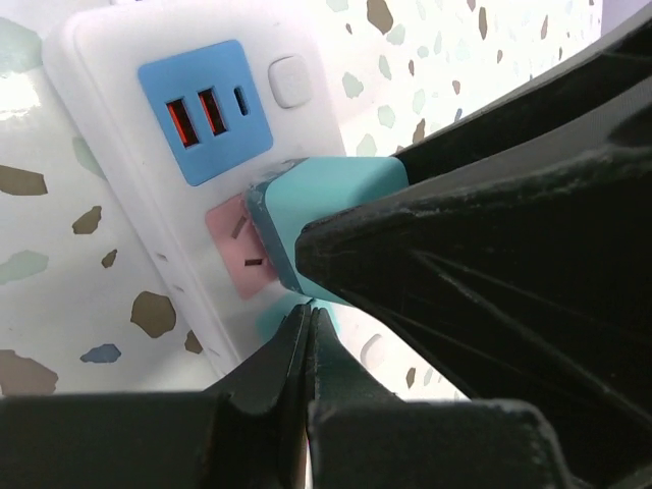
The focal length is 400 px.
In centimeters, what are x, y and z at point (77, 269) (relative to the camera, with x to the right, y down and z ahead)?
(-8.0, 0.7, 12.4)

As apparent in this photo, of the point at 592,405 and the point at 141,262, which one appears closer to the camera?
the point at 592,405

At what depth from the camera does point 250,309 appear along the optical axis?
136 millimetres

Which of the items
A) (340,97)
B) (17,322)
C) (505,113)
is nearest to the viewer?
(505,113)

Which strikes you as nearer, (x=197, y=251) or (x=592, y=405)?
(x=592, y=405)

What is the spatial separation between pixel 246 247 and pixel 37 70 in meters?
0.08

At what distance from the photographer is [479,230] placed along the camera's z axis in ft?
0.22

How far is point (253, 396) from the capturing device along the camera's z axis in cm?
7.0

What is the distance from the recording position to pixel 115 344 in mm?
136

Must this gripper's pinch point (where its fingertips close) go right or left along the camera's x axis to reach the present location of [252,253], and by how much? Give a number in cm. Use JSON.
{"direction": "left", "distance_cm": 1.9}

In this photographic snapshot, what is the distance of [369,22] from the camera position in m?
0.20

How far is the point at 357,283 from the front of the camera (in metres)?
0.09

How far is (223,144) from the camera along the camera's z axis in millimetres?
119

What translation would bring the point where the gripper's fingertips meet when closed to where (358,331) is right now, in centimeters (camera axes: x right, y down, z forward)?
(2.0, 1.4, 3.2)

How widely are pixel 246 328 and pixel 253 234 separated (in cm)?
3.2

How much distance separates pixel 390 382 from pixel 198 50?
0.22m

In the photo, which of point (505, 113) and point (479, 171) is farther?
point (505, 113)

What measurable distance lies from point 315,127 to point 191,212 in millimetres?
55

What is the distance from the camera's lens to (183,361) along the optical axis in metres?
0.15

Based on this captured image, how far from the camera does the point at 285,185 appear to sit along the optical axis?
0.365ft

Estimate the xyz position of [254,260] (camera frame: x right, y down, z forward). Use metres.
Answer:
(-0.026, 0.004, 0.134)

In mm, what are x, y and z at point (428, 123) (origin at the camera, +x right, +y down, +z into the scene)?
(59, -77, 245)

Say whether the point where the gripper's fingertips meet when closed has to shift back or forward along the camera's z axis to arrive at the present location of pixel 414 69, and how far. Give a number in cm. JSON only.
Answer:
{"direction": "forward", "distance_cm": 7.8}

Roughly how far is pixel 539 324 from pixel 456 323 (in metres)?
0.02

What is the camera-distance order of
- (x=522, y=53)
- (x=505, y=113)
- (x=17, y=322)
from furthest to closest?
(x=522, y=53) > (x=17, y=322) > (x=505, y=113)

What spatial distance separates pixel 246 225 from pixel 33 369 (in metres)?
0.08

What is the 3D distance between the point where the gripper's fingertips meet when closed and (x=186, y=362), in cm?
5.4
